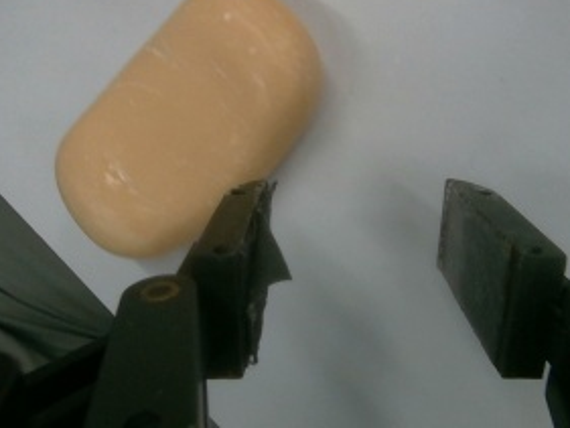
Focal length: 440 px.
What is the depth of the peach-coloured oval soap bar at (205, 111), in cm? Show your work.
True size ≈ 9.4 cm
Endpoints: (90, 239), (293, 15)
Size in the image = √((293 - 90)² + (239 - 15)²) = 302 px
Depth = focal length · true size / size in the image = 440 · 9.4 / 302 = 13.7 cm
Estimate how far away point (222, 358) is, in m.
0.07
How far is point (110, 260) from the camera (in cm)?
16.8
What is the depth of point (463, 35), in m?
0.14
